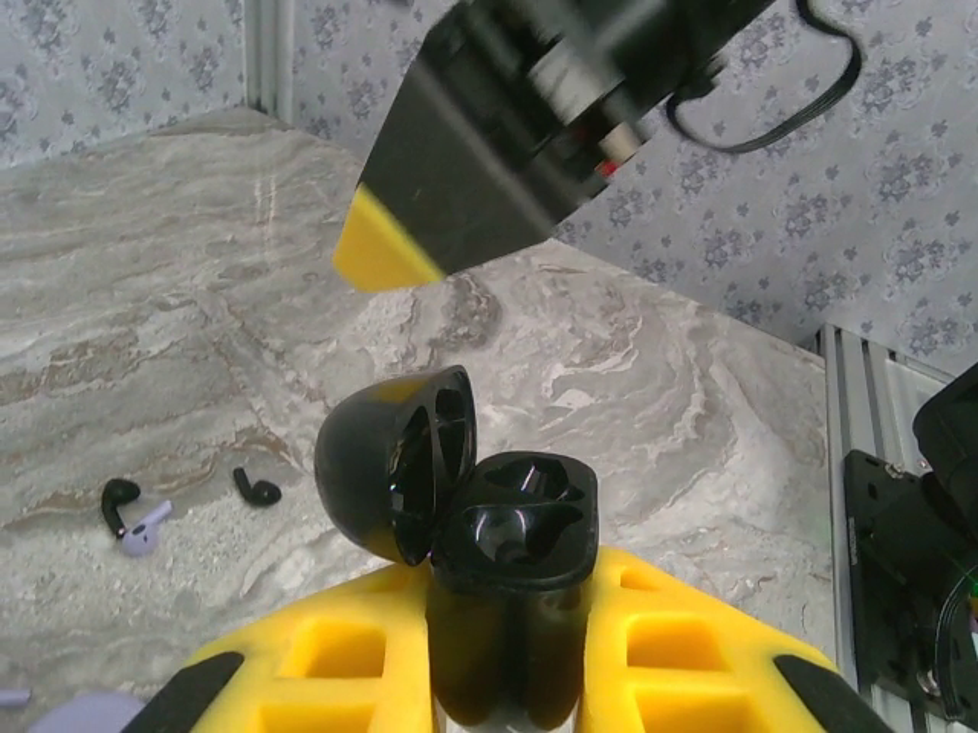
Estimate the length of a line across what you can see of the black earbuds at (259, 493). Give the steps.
Actual size: about 2.7 cm
Endpoints: (234, 480), (277, 502)
Size in the image = sqrt((277 - 234)^2 + (502 - 480)^2) = 48 px
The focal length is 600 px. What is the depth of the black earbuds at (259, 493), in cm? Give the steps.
Distance = focal length * actual size / size in the image = 600 * 2.7 / 48 = 33.8 cm
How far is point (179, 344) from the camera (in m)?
0.399
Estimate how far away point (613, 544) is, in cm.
36.2
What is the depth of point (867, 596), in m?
0.367
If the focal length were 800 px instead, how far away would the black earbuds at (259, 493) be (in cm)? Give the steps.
Distance = focal length * actual size / size in the image = 800 * 2.7 / 48 = 45.0 cm
